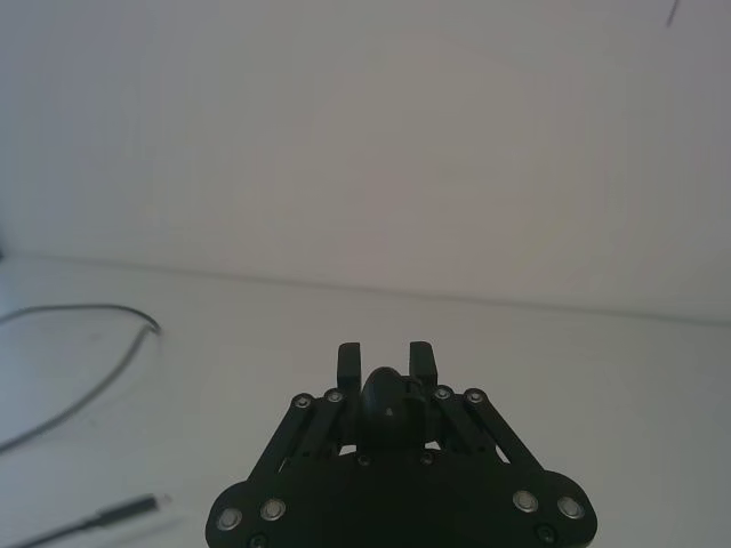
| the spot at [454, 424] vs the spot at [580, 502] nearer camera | the spot at [580, 502] |
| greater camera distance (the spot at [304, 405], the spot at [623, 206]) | the spot at [623, 206] |
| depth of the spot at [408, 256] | 583 mm |
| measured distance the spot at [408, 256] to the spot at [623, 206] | 250 mm |
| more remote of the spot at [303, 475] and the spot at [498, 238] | the spot at [498, 238] |
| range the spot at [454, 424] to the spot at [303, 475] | 49 mm |
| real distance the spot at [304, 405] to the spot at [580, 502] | 82 mm |
